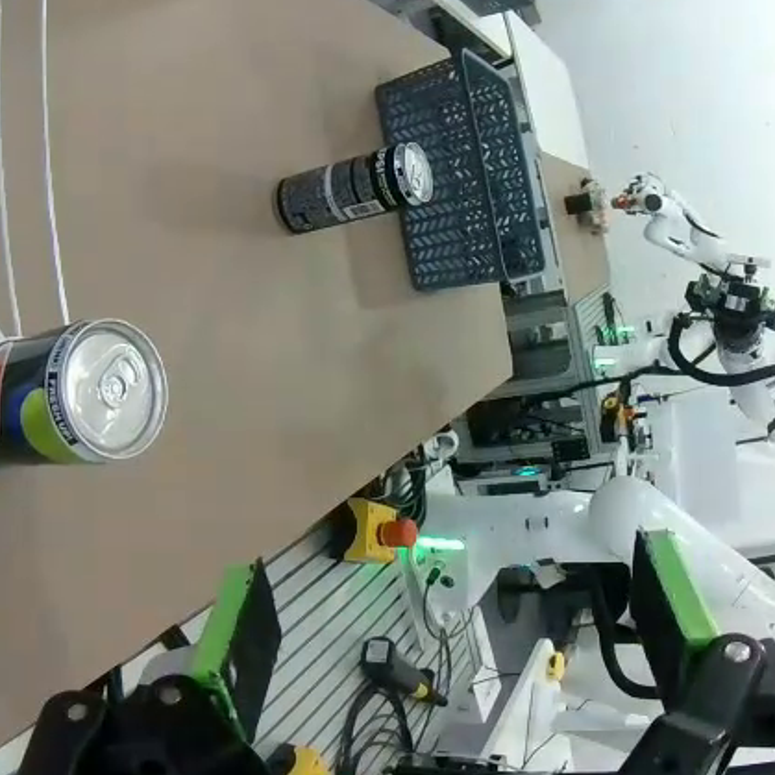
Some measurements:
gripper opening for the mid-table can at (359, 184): 0.05m
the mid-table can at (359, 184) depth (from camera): 0.55m
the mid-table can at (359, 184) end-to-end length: 0.15m
